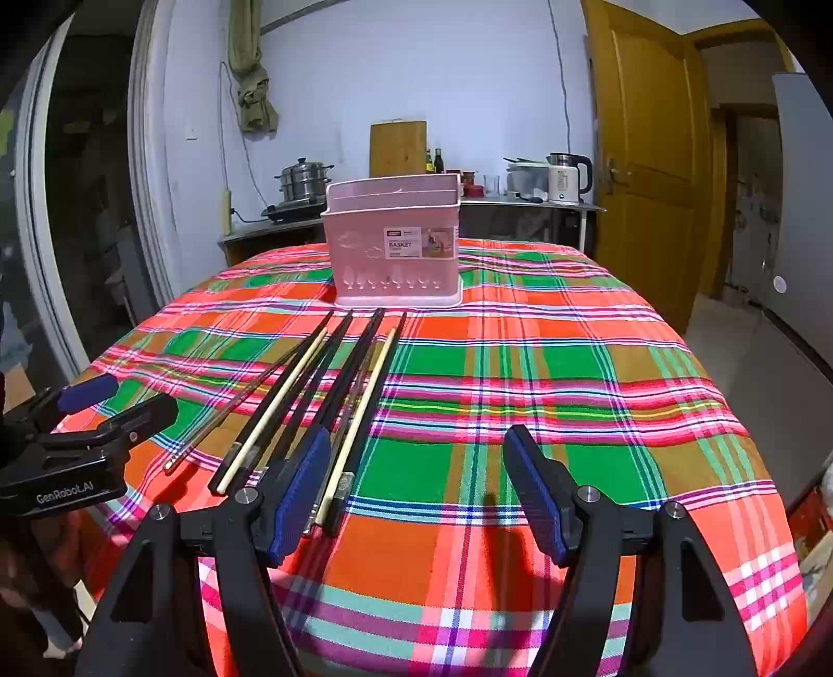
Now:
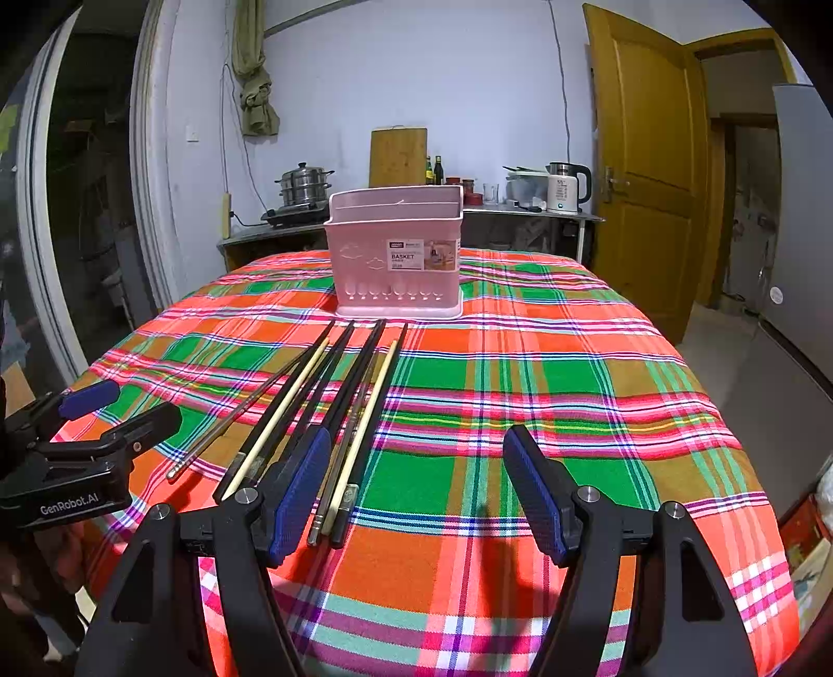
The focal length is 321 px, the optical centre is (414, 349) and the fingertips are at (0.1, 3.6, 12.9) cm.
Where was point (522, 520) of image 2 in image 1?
[522, 511]
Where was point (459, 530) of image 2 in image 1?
[457, 519]
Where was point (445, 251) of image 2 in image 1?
[443, 238]
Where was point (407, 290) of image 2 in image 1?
[406, 279]
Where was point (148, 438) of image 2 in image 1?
[144, 428]
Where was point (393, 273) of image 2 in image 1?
[391, 261]
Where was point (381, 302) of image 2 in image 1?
[380, 291]
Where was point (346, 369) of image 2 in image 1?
[344, 358]
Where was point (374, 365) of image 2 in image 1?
[372, 354]
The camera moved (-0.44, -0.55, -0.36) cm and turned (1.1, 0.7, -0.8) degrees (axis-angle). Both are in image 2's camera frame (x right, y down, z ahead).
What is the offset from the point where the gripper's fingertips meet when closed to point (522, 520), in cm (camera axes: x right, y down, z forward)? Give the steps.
In image 1: (522, 511)
Lens distortion: too large to triangulate
Depth ≈ 13.7 cm
Right of the camera ≈ 5.4 cm
Down from the camera ≈ 8.5 cm
Offset = (right, down, depth) - fingertips = (5.4, 8.5, 13.7) - (0.1, 3.6, 12.9) = (5.3, 4.9, 0.8) cm
Would closing now pinch that exact spot? no
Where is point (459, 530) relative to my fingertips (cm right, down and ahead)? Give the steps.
In image 1: (457, 519)
Lens distortion: too large to triangulate
Depth ≈ 13.7 cm
Right of the camera ≈ 2.2 cm
Down from the camera ≈ 8.8 cm
Offset = (right, down, depth) - fingertips = (2.2, 8.8, 13.7) - (0.1, 3.6, 12.9) = (2.1, 5.2, 0.8) cm
Would closing now pinch that exact spot? no
